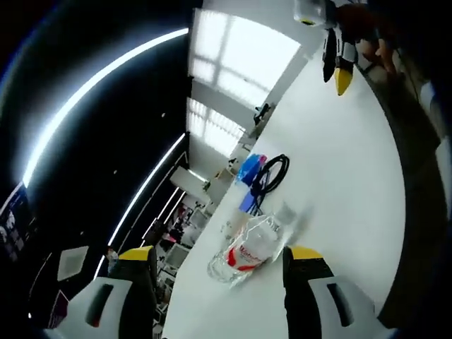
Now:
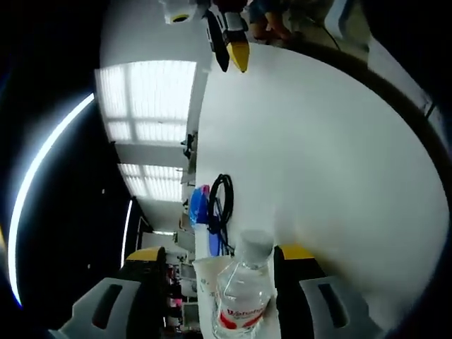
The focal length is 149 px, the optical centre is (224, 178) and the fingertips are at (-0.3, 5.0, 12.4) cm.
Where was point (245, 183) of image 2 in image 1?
[299, 171]
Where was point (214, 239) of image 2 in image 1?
[249, 200]
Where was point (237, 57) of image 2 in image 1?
[342, 79]
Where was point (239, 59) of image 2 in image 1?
[340, 83]
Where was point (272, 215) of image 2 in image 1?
[306, 202]
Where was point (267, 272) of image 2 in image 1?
[280, 238]
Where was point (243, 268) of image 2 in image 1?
[267, 224]
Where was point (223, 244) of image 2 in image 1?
[255, 206]
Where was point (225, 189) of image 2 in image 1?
[281, 168]
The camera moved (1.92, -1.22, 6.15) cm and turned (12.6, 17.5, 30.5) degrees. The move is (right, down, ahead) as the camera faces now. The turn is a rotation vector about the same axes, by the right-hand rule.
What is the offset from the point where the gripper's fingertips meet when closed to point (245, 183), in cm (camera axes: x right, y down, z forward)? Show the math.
Same point in image 1: (299, 171)
Lens distortion: small
Without the rotation = (299, 171) rotated by (-12.6, -17.5, -30.5) degrees = (245, 179)
Shift in y = 179 − 183 = -4 px, too small to triangulate
Depth by eye ≈ 24.5 cm
Right of the camera = (x − centre x) × depth / focal length = (245 − 224) × 24.5 / 149 = 3.5 cm
Down from the camera = (y − centre y) × depth / focal length = (183 − 178) × 24.5 / 149 = 0.8 cm
From the fingertips = (right, down, depth) − fingertips = (3.5, 0.8, 24.5) − (-0.3, 5.0, 12.4) = (3.8, -4.2, 12.1) cm
Between the fingers? no
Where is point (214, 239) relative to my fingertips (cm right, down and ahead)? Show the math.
Same point in image 1: (249, 200)
Lens distortion: too large to triangulate
Depth by eye ≈ 34.6 cm
Right of the camera ≈ -2.5 cm
Down from the camera ≈ 15.1 cm
From the fingertips = (right, down, depth) − fingertips = (-2.5, 15.1, 34.6) − (-0.3, 5.0, 12.4) = (-2.2, 10.1, 22.2) cm
Between the fingers? no
